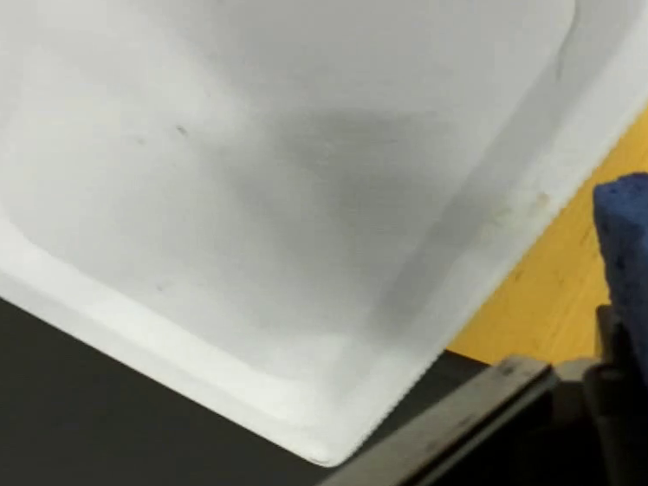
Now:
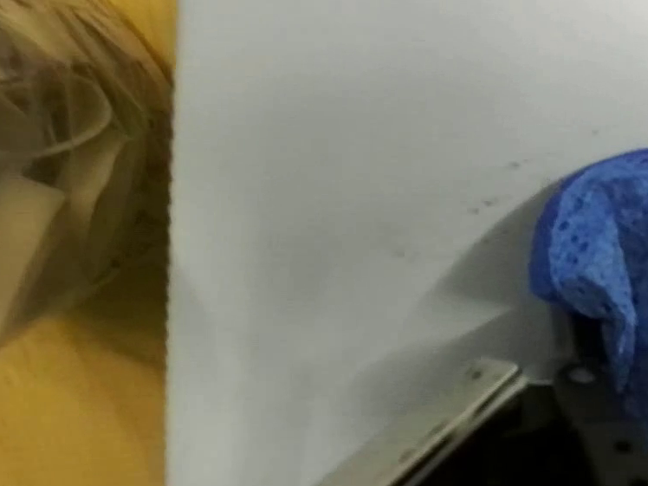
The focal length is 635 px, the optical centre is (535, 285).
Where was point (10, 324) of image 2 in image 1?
out of view
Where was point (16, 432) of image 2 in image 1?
out of view
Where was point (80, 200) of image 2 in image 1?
out of view
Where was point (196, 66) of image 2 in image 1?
out of view
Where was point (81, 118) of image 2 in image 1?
out of view
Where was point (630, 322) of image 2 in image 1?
moved
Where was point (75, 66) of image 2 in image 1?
out of view
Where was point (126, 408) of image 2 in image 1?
out of view
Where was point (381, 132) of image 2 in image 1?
out of view
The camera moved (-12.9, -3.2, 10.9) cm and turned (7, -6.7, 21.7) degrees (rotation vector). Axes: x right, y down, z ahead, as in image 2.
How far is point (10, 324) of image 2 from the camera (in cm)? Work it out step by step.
Same point in image 1: out of view, so can't triangulate
Depth by eye ≈ 17.7 cm
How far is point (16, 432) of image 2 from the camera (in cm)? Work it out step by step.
Same point in image 1: out of view, so can't triangulate
Depth by eye ≈ 39.3 cm
